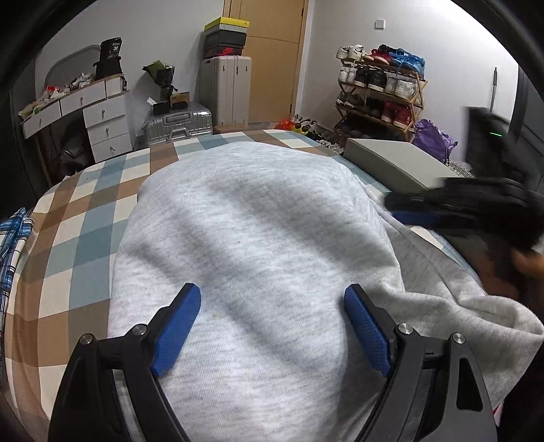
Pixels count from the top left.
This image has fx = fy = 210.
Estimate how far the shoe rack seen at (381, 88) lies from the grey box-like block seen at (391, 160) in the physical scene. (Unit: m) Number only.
1.185
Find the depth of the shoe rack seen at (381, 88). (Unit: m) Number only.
1.038
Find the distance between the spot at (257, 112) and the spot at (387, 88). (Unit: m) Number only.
1.456
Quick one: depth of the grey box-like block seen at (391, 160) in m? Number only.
0.360
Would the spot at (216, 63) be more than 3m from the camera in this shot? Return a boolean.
false
